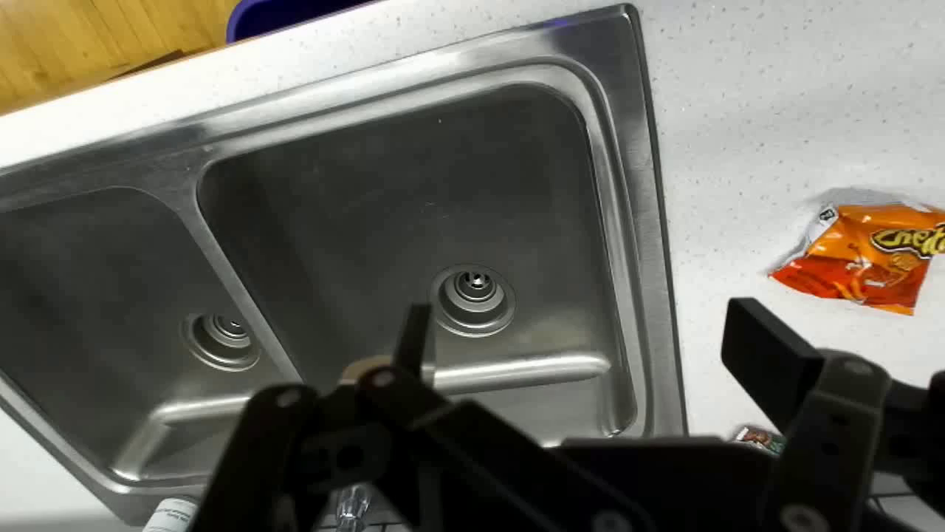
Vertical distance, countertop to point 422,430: 34.7 centimetres
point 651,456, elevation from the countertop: 34.6 centimetres
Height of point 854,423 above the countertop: 34.1 centimetres
